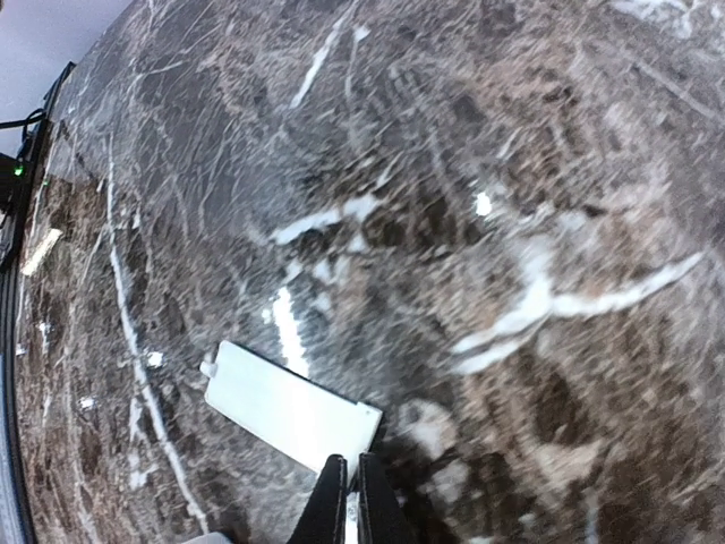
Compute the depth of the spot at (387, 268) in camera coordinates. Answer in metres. roughly 0.109 metres
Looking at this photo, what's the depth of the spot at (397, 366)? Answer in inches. roughly 4.0 inches
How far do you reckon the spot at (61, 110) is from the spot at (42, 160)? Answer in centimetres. roughly 6.7 centimetres
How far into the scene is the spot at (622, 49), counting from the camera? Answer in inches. roughly 3.4 inches
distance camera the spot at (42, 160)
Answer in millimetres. roughly 320 millimetres
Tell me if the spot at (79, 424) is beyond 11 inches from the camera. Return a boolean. false
